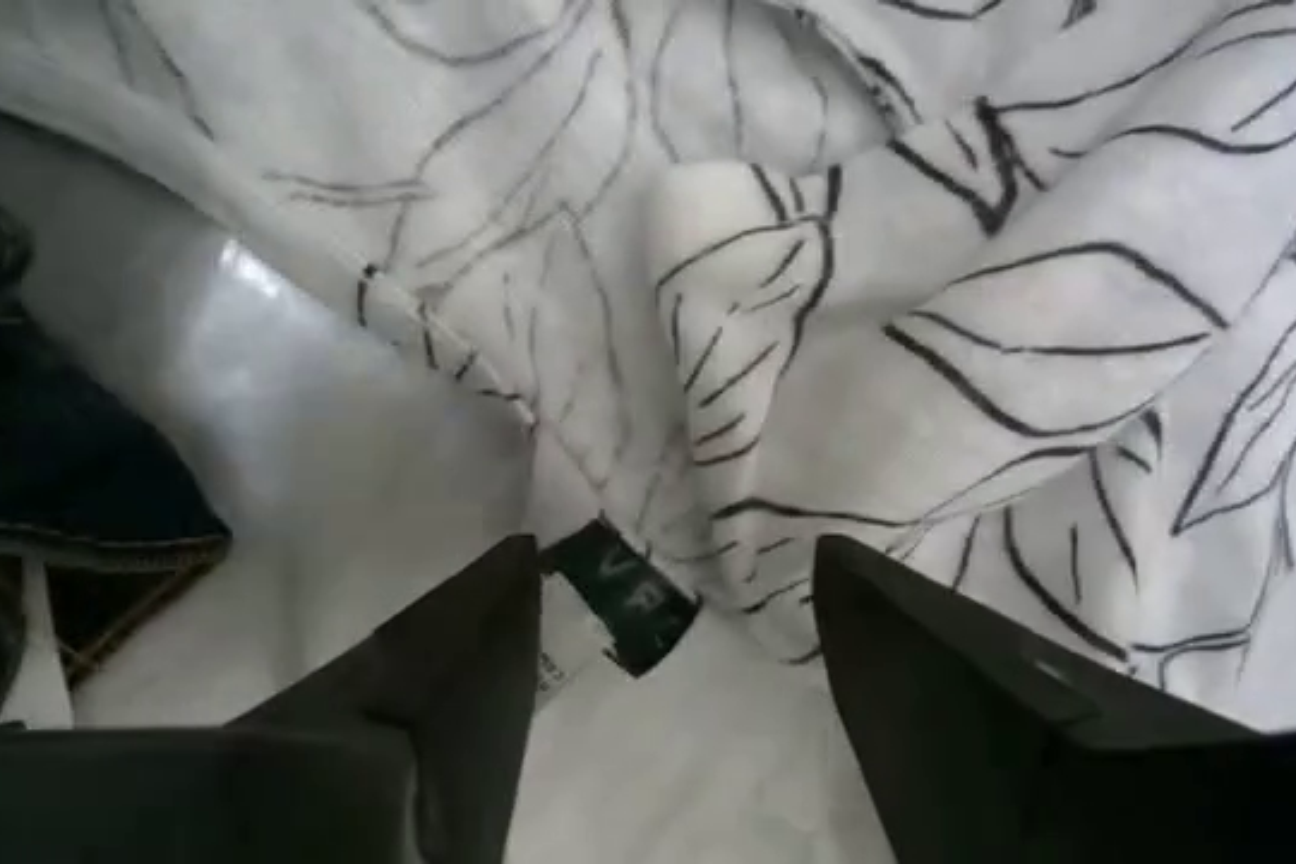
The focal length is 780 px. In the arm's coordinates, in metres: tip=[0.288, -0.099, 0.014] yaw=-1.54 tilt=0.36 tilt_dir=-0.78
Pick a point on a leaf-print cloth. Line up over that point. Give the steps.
Leaf-print cloth: at (894, 265)
Going straight down, the gripper lands at: (654, 559)
Error right in the picture ≈ 0.037 m
Error up in the picture ≈ 0.045 m
Picture right, in the arm's axes = (cos(yaw), sin(yaw)) = (cos(-1.54), sin(-1.54)) = (0.031, -1.000)
Picture up, in the arm's axes = (-sin(yaw), cos(yaw)) = (1.000, 0.031)
Move = error right × picture right + error up × picture up = 0.037 × (0.031, -1.000) + 0.045 × (1.000, 0.031) = (0.046, -0.036) m
Goal = tip + move = (0.288, -0.099) + (0.046, -0.036) = (0.334, -0.135) m
Length of the move = √(0.046² + (-0.036)²) = 0.058 m
Lined up already (within 0.02 m)? 0.058 ≥ 0.02, so no
